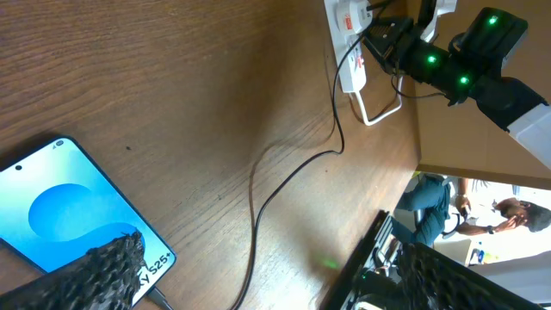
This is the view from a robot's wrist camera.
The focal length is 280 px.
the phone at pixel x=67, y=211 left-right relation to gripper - Left.
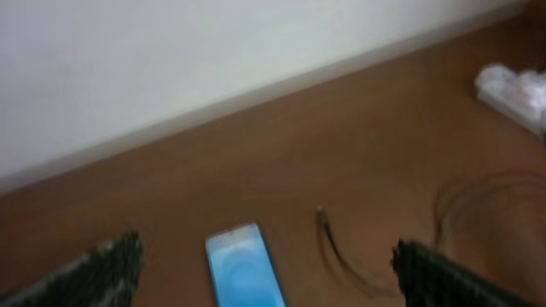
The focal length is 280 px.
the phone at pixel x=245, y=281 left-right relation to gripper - Left.
